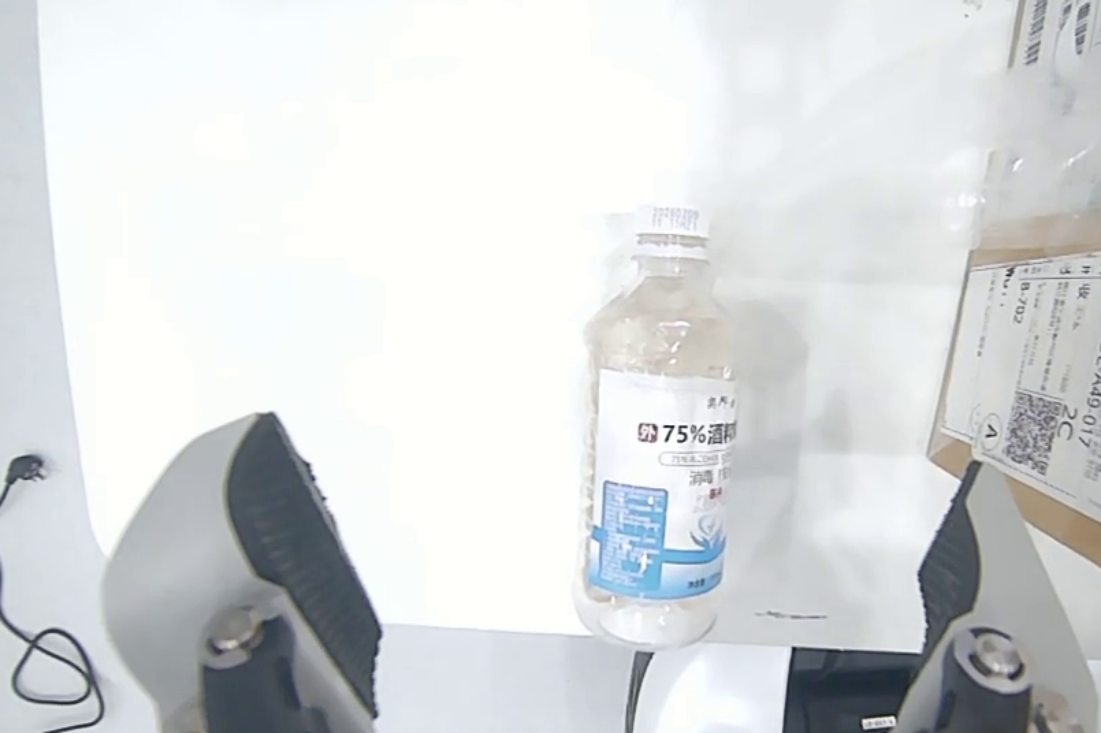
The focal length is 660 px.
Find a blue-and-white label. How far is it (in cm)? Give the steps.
Location: (662, 453)
Edges: (651, 599), (670, 377)
Size in pixels = sqrt((670 - 651)^2 + (599 - 377)^2) = 223 px
True size ≈ 8.8 cm
Distance = focal length * true size / size in pixels = 660 * 8.8 / 223 = 26.0 cm
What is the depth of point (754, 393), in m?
0.308
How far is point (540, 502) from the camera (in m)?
0.324
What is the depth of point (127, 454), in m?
0.314
